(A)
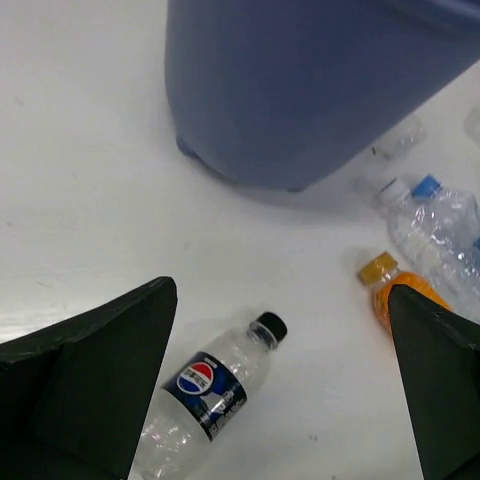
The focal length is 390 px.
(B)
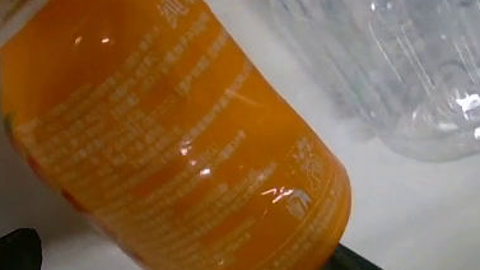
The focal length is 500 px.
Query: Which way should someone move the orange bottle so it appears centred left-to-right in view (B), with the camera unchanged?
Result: Right
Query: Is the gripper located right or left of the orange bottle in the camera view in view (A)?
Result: Left
